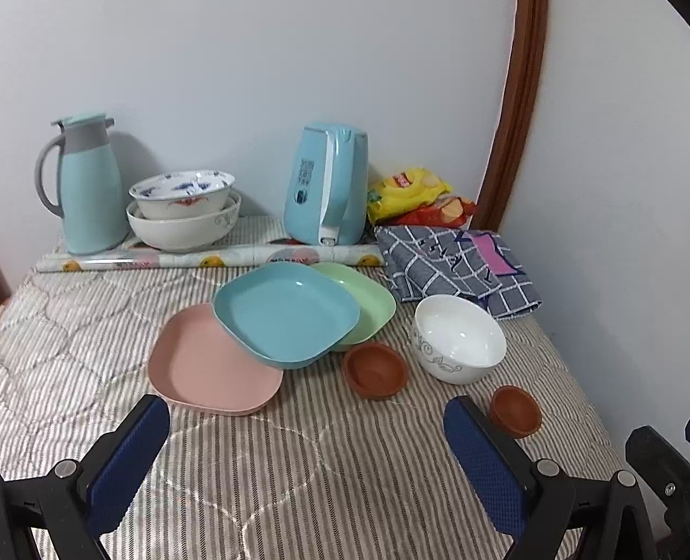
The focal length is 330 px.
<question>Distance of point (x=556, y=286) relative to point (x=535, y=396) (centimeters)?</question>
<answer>32.2 cm</answer>
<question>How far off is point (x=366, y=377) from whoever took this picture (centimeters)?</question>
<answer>35.4 cm</answer>
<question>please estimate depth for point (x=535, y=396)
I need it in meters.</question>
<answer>0.379 m</answer>
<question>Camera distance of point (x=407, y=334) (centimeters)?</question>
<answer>43.3 cm</answer>
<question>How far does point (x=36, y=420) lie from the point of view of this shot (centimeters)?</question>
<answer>20.6 cm</answer>
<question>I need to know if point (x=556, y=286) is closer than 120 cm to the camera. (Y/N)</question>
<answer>Y</answer>
